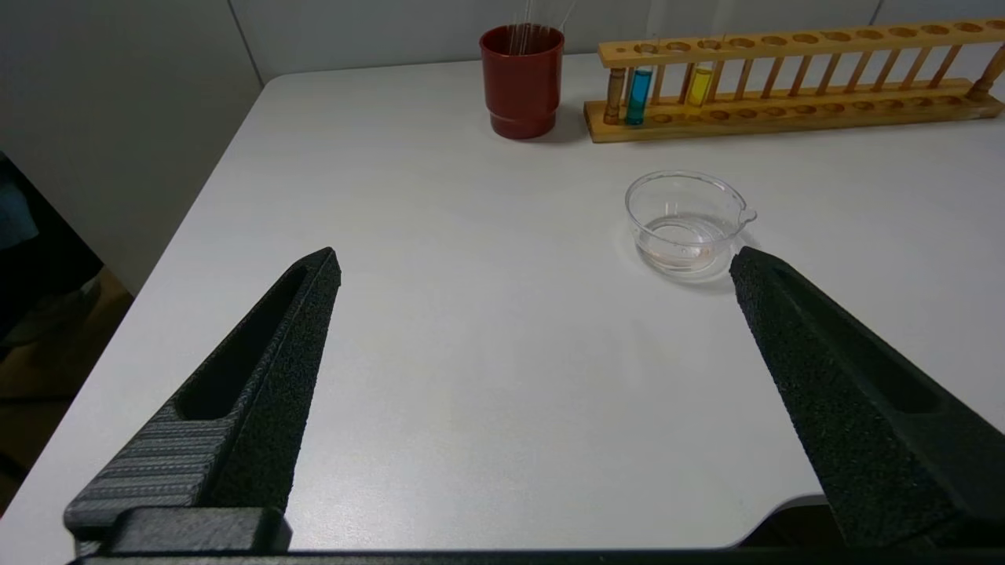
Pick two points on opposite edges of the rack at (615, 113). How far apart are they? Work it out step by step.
Physical size ≈ 9.0 cm
Opposite edges: (792, 33), (798, 129)
Size in pixels = sqrt((798 - 792)^2 + (129 - 33)^2) = 96 px
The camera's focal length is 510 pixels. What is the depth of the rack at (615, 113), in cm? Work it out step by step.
Distance from the camera = focal length * physical size / size in pixels = 510 * 9.0 / 96 = 47.8 cm
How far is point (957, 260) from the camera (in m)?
0.37
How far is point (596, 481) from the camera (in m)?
0.28
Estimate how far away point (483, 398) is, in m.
0.32
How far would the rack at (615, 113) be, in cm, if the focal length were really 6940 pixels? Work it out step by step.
Distance from the camera = focal length * physical size / size in pixels = 6940 * 9.0 / 96 = 650.6 cm
